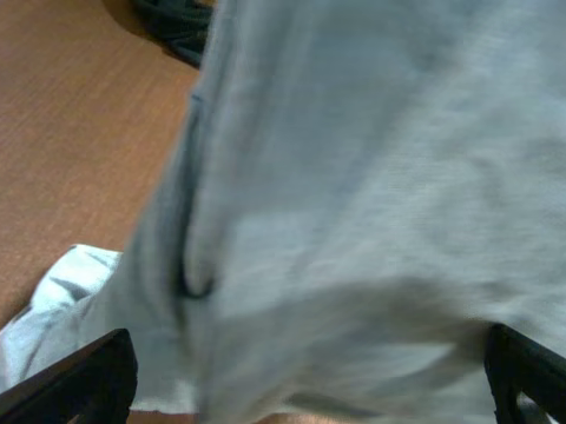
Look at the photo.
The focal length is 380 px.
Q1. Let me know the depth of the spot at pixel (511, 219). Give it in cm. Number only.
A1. 8.1

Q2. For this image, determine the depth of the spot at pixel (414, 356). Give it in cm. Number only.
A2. 10.8

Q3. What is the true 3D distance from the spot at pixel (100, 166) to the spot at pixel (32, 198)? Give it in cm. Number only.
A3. 6.6

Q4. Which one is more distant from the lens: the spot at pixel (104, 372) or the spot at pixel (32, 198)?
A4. spot at pixel (32, 198)

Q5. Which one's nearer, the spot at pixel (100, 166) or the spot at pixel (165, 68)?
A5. spot at pixel (100, 166)

